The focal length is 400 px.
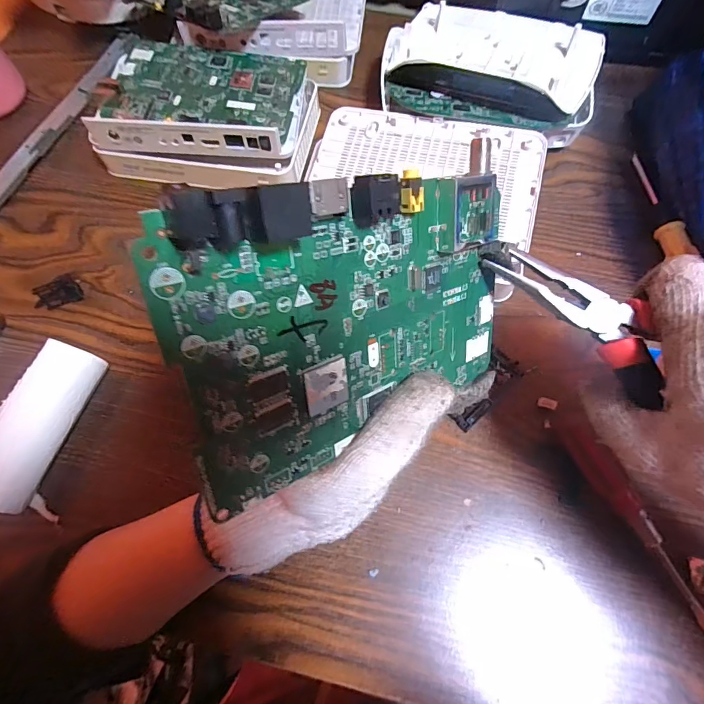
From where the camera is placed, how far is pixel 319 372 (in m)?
0.152

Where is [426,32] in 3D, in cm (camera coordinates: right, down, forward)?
(6.9, -29.6, 37.4)

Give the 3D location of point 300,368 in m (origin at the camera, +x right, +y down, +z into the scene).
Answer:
(-0.019, 0.006, 0.148)

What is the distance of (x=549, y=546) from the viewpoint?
0.255 meters

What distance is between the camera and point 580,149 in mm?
371

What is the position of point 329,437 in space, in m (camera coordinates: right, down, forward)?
(-0.009, 0.036, 0.168)

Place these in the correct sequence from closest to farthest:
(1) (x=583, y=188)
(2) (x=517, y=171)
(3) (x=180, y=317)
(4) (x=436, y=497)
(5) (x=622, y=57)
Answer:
1. (3) (x=180, y=317)
2. (4) (x=436, y=497)
3. (2) (x=517, y=171)
4. (1) (x=583, y=188)
5. (5) (x=622, y=57)

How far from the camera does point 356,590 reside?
0.246m

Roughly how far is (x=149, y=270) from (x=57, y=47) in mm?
524

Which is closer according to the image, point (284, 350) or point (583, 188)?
point (284, 350)

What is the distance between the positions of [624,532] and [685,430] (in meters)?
0.124

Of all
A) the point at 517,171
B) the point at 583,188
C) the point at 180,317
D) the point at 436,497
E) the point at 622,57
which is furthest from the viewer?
the point at 622,57

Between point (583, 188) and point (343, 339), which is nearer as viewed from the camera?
point (343, 339)

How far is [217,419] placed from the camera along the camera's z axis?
13.1cm

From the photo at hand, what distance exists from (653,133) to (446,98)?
7.32 inches

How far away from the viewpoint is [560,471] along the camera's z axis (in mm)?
265

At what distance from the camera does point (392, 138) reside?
1.097 feet

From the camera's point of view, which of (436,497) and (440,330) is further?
(436,497)

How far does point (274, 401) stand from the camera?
0.475ft

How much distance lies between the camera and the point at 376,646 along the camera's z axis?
235 millimetres

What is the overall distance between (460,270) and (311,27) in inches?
12.51

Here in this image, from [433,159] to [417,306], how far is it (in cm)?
20.2

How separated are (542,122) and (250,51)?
0.887 feet
